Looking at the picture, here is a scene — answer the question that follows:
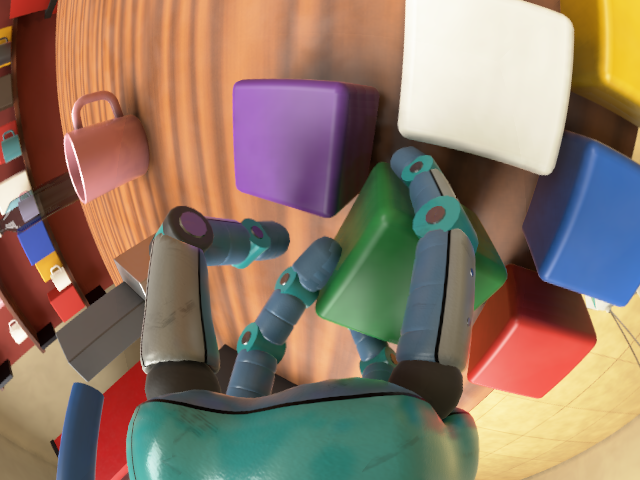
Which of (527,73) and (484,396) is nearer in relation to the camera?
(527,73)

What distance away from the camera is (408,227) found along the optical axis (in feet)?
0.248

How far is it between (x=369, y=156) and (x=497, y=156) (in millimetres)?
74

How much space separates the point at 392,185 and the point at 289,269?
0.173 ft

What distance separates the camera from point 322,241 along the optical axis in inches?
4.04

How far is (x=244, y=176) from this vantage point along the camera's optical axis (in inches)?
4.98

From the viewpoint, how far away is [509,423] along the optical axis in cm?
128.7

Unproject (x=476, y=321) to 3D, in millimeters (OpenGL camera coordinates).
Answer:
(105, -54, -149)

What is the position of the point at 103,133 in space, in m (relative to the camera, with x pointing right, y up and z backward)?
(-0.223, 0.110, -0.191)

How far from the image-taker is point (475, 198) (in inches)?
4.87

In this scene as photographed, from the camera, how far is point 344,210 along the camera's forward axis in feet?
0.550

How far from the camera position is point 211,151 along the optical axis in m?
0.200

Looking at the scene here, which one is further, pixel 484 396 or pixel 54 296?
pixel 54 296

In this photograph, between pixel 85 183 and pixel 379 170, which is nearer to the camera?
pixel 379 170

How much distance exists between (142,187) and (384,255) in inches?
13.45

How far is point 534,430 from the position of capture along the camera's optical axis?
1.196 meters

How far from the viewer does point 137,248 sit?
27.8 cm

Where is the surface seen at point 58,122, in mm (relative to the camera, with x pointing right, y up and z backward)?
(-1518, 682, -873)

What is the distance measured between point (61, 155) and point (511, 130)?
1.891 meters

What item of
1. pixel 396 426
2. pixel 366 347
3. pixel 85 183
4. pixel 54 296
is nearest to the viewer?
pixel 396 426

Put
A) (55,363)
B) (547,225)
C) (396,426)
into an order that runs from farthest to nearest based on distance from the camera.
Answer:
1. (55,363)
2. (547,225)
3. (396,426)

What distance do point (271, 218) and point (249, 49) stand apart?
0.127 m

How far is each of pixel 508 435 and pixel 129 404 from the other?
2897 mm
